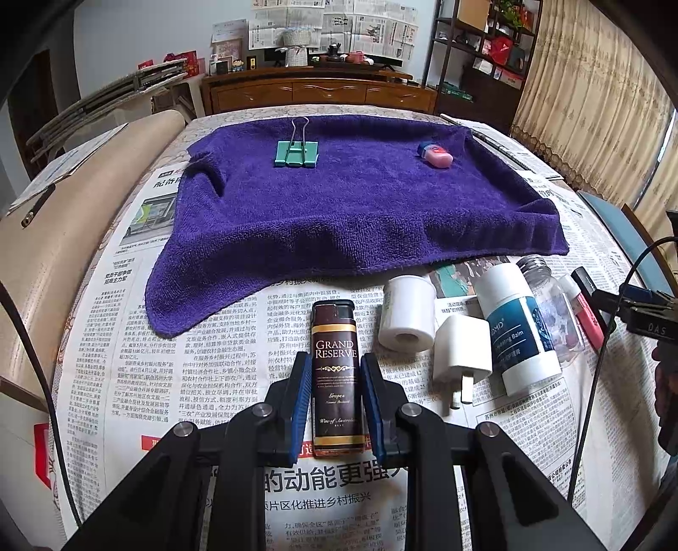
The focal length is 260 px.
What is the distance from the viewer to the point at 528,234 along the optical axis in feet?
0.586

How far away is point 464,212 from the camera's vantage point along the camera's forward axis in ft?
0.507

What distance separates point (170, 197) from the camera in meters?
0.212

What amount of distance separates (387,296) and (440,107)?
8.098 feet

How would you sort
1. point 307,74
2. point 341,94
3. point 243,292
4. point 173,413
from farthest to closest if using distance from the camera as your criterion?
point 341,94, point 307,74, point 243,292, point 173,413

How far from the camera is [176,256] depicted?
0.125 metres

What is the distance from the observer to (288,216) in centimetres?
18.9

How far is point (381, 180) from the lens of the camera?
22.9 cm

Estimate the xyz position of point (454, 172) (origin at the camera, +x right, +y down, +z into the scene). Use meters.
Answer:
(0.142, -0.145, 0.261)

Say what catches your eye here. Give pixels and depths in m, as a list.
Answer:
- pink eraser [437,156]: 0.251 m
- green binder clip [297,153]: 0.232 m
- wooden sideboard [318,91]: 1.505 m
- purple towel [348,204]: 0.202 m

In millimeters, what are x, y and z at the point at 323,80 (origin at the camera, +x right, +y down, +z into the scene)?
(-84, -1571, 1434)

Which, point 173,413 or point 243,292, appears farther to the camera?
point 243,292

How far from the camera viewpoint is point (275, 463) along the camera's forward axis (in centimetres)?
6.3

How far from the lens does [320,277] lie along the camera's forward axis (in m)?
0.161

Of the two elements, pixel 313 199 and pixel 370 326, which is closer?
pixel 370 326

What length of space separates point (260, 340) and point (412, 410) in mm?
89

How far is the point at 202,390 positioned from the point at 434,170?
0.299m

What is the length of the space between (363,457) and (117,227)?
28.5 cm
